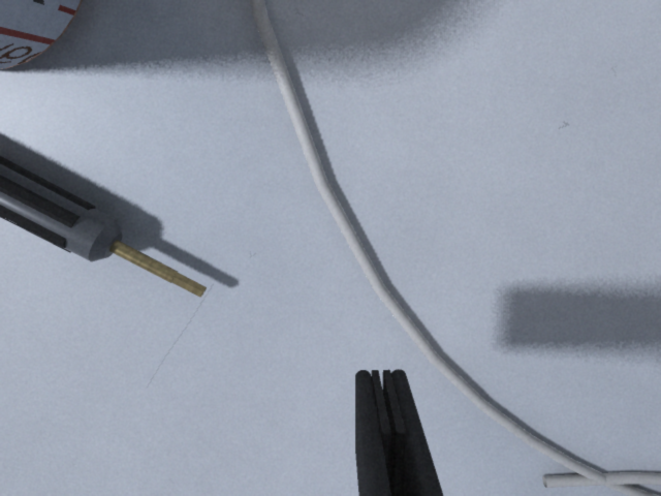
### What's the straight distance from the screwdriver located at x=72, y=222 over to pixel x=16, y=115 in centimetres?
About 3.8 cm.

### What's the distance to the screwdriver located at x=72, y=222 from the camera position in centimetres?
Depth: 11.6 cm.

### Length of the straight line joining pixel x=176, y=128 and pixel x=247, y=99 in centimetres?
Around 2.3 cm, point to point.

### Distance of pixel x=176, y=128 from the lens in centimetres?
It's roughly 12.1 cm from the lens.

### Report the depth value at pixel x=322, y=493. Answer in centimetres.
16.4 cm or so.

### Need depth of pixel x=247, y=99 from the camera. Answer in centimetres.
11.8 cm, roughly.

